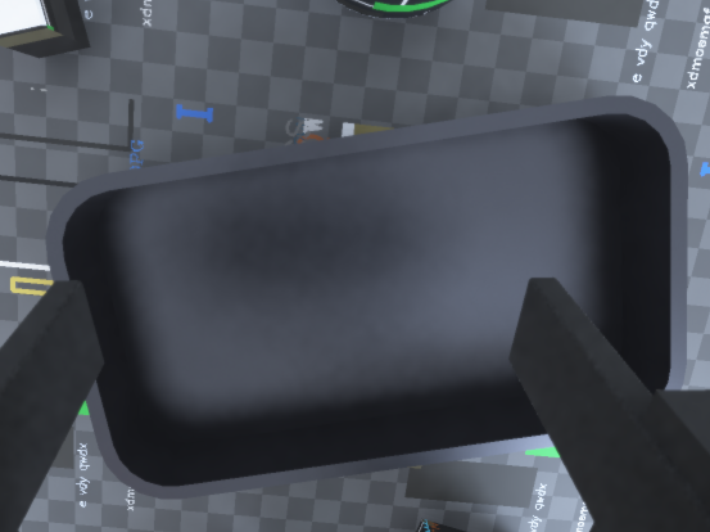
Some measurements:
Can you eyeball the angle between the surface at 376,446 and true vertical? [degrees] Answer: 0°
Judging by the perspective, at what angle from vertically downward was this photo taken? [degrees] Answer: 15°
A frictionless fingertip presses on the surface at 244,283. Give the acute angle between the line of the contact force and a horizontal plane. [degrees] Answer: 90°
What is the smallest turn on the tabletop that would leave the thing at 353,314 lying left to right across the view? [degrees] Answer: 8°
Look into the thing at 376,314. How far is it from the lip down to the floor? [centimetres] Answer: 2.3 centimeters
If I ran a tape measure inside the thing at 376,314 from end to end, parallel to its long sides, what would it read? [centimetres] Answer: 17.5 centimeters
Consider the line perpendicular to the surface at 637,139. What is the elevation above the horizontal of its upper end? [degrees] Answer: 0°
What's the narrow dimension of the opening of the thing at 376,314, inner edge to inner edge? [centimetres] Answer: 9.6 centimeters
